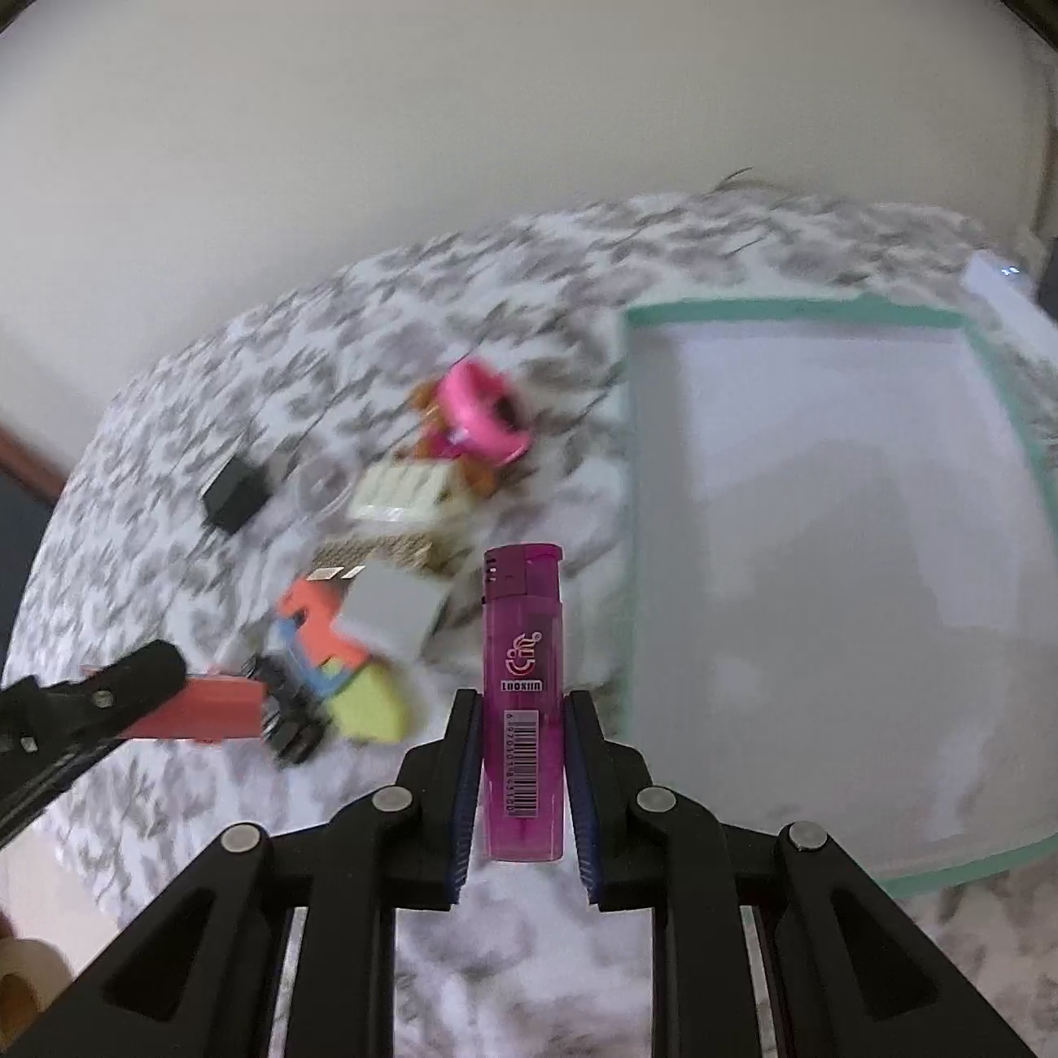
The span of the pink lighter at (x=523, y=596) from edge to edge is 0.7 in.
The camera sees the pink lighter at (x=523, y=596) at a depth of 4.8 in.
